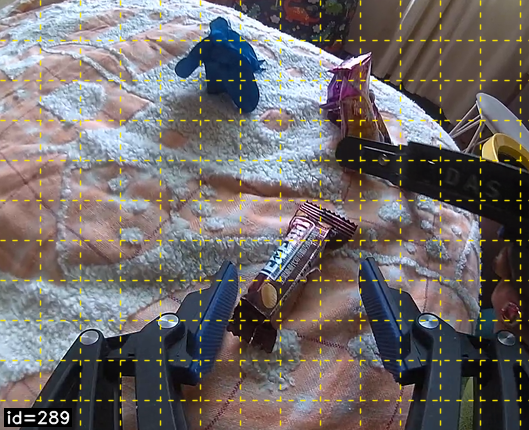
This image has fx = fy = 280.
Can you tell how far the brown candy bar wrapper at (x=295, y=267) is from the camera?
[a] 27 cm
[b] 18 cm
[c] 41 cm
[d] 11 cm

[d] 11 cm

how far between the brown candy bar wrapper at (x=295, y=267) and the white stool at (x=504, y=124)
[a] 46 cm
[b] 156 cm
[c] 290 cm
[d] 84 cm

[d] 84 cm

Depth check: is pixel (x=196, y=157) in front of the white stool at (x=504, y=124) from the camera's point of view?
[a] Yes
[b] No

[a] Yes

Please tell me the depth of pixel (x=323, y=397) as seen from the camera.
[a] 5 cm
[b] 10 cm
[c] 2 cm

[b] 10 cm

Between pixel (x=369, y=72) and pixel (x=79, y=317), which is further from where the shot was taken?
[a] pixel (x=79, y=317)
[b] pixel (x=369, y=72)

[b] pixel (x=369, y=72)

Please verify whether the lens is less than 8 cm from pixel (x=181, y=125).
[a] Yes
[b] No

[b] No

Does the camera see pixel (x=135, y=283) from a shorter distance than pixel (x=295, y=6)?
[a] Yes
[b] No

[a] Yes

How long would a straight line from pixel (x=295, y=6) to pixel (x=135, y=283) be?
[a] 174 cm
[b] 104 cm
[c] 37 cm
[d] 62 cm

[b] 104 cm

